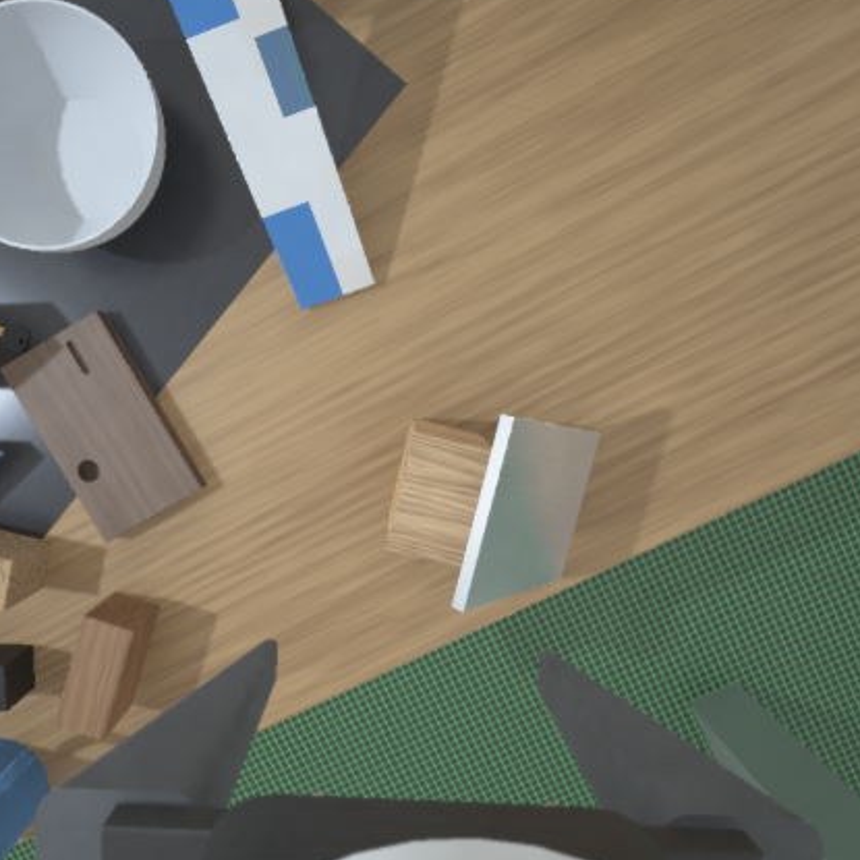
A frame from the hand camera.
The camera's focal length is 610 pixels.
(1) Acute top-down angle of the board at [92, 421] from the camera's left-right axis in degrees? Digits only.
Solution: 61
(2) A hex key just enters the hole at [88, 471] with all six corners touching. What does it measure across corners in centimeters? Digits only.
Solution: 1.7
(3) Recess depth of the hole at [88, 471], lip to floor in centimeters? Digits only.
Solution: 1.1
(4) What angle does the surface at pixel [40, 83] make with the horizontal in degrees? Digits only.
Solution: 49
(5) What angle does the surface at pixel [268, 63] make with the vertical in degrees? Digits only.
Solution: 60
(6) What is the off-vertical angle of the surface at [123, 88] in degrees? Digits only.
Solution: 39
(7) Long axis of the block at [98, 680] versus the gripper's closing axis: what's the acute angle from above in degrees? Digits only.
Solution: 75
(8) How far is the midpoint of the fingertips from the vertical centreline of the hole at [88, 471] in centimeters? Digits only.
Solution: 23.1
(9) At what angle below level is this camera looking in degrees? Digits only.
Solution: 84
